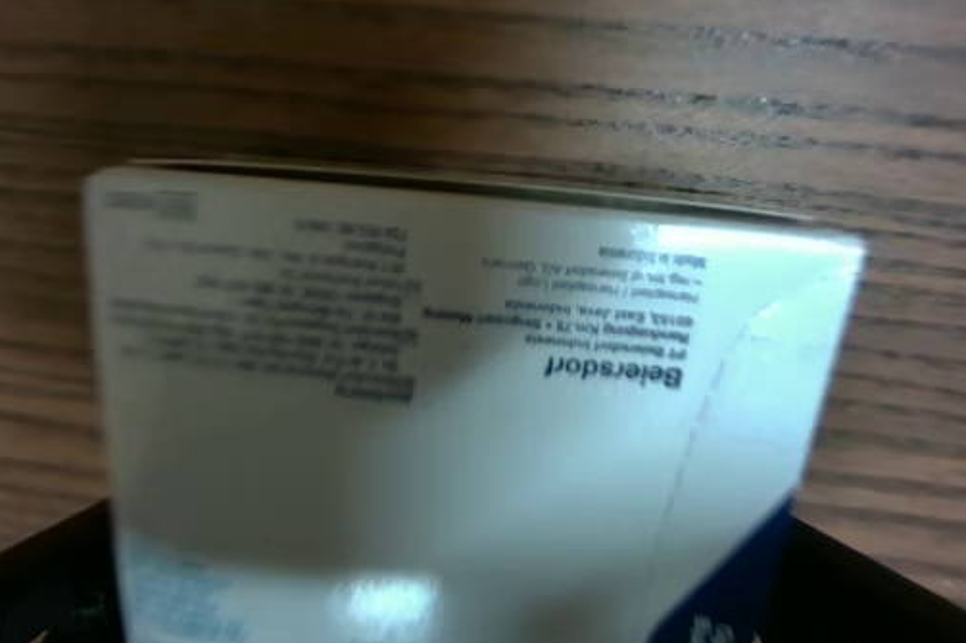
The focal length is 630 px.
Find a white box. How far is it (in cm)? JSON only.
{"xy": [463, 384], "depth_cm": 6.6}
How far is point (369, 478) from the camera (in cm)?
7.0
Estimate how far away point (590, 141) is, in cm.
9.3
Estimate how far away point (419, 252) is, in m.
0.064
